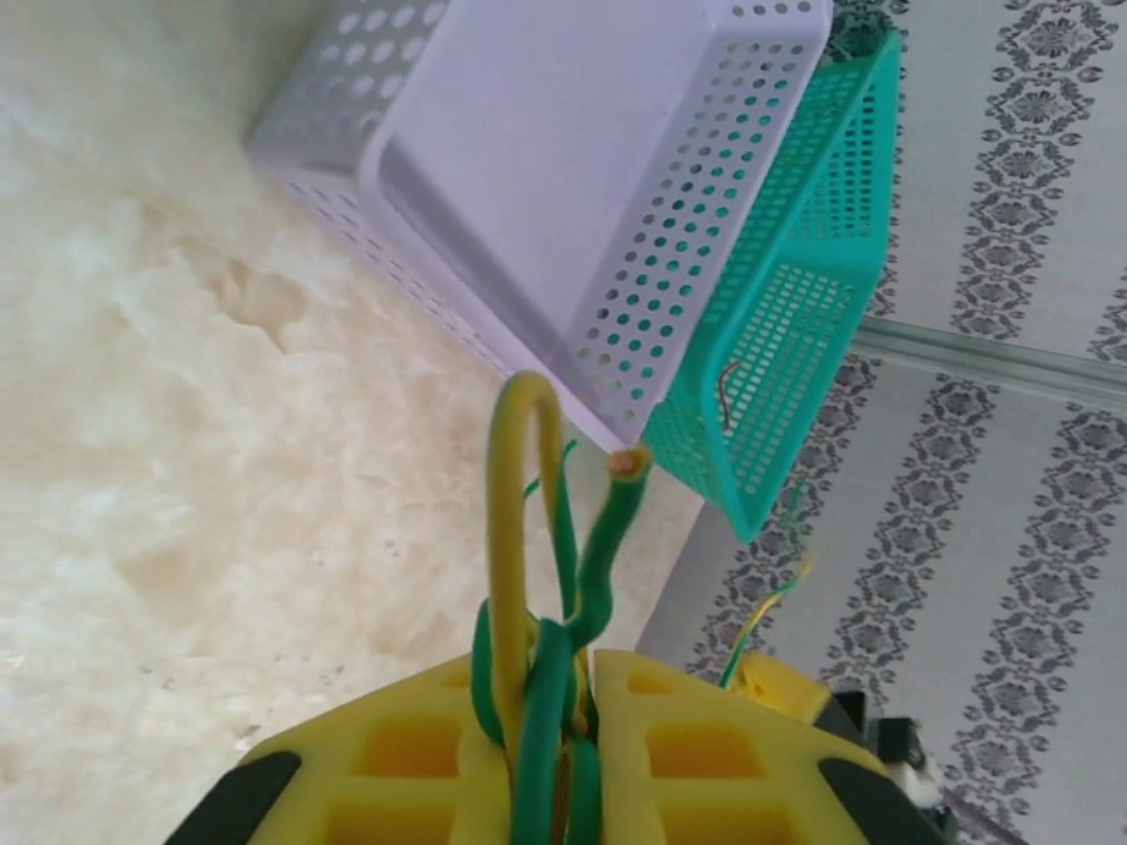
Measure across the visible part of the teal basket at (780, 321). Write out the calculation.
Physical size: about 37.0 cm
Edges: (698, 491), (899, 68)
Apparent size = sqrt((899 - 698)^2 + (491 - 68)^2) = 468 px
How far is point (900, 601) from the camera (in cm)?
74.3
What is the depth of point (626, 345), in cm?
43.2
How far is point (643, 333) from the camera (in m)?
0.430
